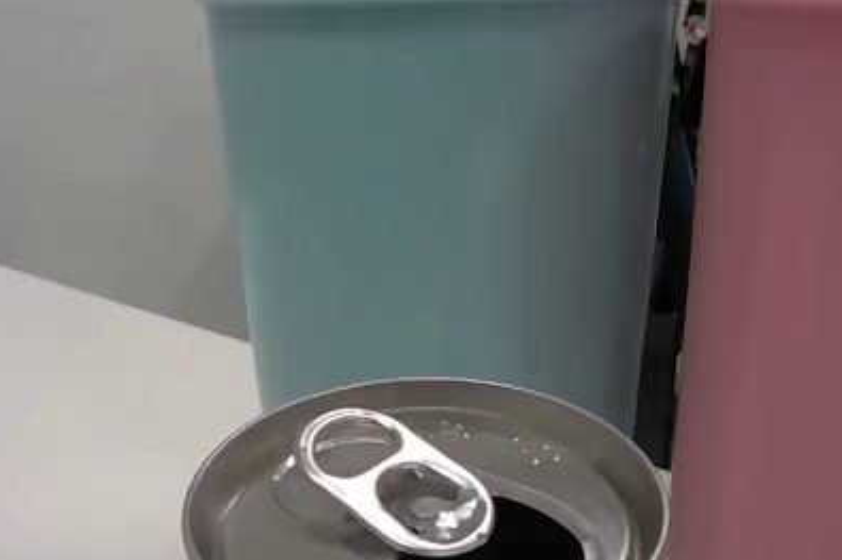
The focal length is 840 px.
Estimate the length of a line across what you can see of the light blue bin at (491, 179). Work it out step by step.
True span ≈ 13.8 cm
Opposite edges: (230, 177), (655, 205)
Span in pixels = √((655 - 230)² + (205 - 177)²) = 426 px
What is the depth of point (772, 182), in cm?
17.9
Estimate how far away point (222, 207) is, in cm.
174.3
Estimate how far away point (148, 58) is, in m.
1.518
